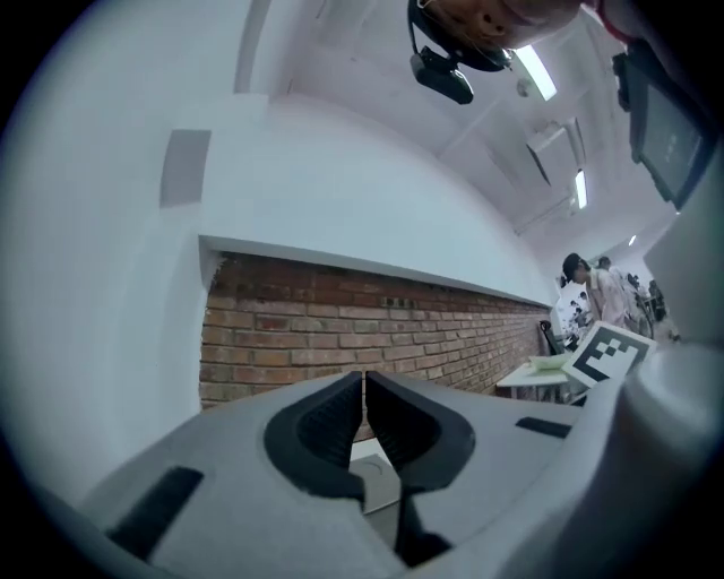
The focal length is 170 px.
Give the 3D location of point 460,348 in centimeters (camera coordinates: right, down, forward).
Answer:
(59.9, 36.6, 91.7)

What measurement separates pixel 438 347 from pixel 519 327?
1.548 meters

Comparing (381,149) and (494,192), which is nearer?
(381,149)

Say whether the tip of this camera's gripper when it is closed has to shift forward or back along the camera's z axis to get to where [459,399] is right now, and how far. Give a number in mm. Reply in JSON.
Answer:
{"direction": "back", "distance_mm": 47}

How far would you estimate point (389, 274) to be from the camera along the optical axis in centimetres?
75.9

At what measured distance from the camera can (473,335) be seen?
1017 millimetres

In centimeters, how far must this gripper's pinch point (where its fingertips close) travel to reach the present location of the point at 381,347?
62.4

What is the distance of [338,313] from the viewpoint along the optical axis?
0.665 metres

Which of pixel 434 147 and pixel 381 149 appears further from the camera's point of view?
pixel 434 147

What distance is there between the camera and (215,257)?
1.632 ft

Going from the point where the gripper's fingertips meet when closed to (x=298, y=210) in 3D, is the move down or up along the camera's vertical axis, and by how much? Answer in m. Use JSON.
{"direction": "up", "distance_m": 0.331}

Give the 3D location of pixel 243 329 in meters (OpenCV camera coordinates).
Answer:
(-0.392, 0.137, 0.493)

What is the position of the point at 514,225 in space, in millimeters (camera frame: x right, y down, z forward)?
(3171, -1318, 2739)

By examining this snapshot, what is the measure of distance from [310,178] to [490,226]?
1944mm

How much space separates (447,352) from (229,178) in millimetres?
1286

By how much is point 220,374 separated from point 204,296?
0.853 feet

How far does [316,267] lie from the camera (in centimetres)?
68.8

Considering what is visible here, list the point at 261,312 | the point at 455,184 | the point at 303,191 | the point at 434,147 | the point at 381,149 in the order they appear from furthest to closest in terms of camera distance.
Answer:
the point at 434,147
the point at 455,184
the point at 381,149
the point at 303,191
the point at 261,312

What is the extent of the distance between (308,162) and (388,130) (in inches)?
50.70

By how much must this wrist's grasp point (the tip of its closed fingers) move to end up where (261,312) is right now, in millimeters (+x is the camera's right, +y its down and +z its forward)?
(-355, 30, 429)

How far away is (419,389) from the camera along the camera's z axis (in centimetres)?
7.7

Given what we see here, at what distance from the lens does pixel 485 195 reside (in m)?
2.275

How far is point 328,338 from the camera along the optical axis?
61.4 centimetres

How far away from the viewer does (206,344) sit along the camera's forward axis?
421 millimetres

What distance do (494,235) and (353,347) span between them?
6.395 ft

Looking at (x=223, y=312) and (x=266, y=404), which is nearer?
(x=266, y=404)

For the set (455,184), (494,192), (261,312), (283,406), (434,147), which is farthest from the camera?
(494,192)
